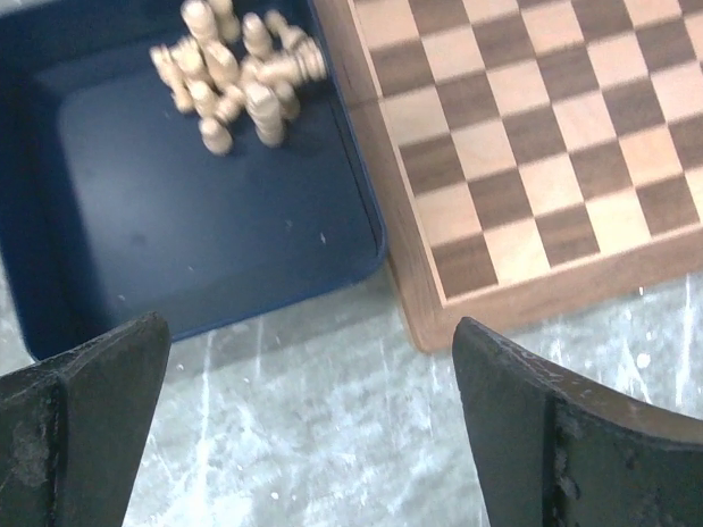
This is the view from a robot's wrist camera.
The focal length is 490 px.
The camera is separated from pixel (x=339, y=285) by 24.5 cm.
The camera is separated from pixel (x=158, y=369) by 13.7 cm.
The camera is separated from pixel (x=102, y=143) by 29.0 cm.
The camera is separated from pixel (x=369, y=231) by 29.3 cm.
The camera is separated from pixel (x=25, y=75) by 28.4 cm.
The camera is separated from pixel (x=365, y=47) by 28.1 cm.
